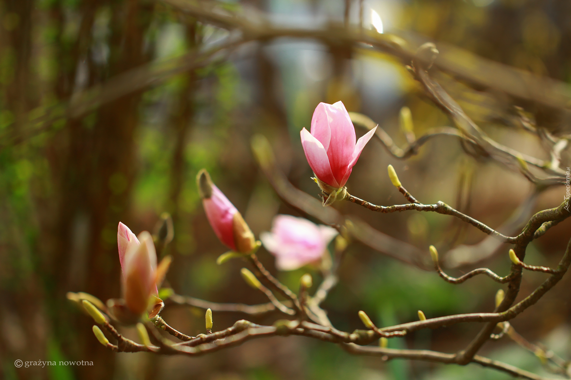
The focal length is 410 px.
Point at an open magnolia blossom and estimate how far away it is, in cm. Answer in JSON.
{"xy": [138, 274], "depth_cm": 31.0}
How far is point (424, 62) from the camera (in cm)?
44.8
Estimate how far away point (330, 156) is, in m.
0.381
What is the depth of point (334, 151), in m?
0.379
